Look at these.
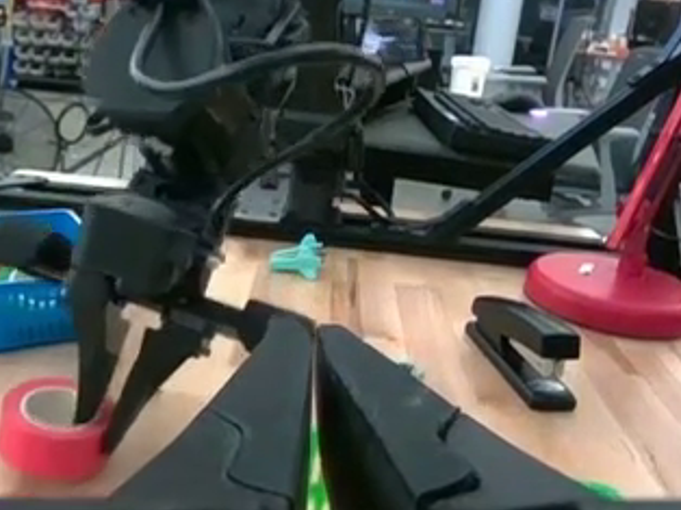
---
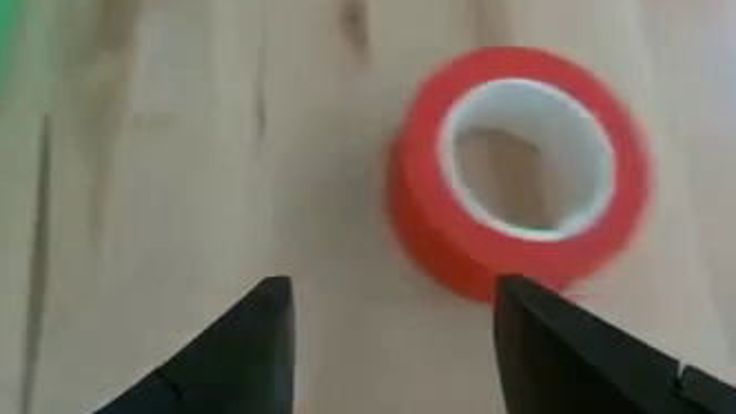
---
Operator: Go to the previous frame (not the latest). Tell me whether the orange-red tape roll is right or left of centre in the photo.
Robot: Left
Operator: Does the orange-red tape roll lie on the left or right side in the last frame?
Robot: Right
